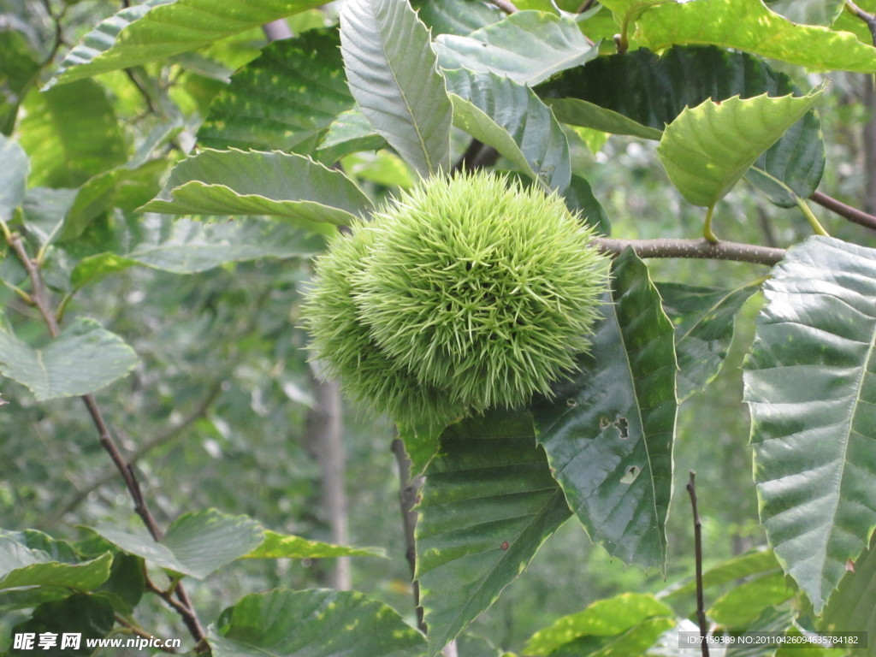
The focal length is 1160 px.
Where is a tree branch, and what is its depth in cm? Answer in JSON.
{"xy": [692, 250], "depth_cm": 32.3}
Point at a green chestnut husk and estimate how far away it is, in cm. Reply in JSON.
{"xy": [455, 298], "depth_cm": 29.6}
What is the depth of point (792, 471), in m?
0.28
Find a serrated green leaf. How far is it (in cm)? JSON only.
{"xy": [619, 423], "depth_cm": 30.1}
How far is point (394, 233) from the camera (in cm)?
30.4
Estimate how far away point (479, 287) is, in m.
0.30
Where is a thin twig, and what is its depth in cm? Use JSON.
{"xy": [105, 430], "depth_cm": 43.4}
